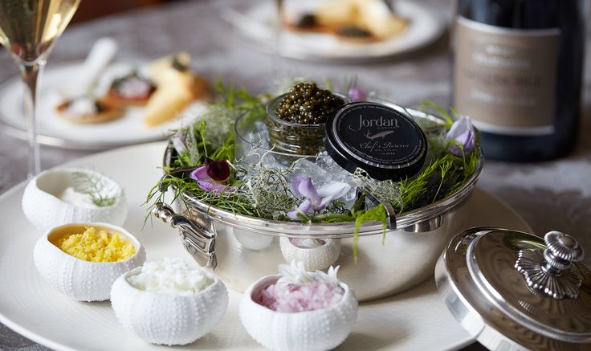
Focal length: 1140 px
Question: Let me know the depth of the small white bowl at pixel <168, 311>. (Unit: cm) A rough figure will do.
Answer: approximately 72 centimetres

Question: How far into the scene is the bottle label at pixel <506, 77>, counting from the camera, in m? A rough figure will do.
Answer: approximately 1.02 metres

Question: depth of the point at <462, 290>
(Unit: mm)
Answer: approximately 724 millimetres

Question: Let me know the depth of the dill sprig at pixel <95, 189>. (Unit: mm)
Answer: approximately 898 millimetres

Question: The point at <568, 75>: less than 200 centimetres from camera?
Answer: yes

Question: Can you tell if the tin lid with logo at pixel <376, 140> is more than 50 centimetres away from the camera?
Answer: yes

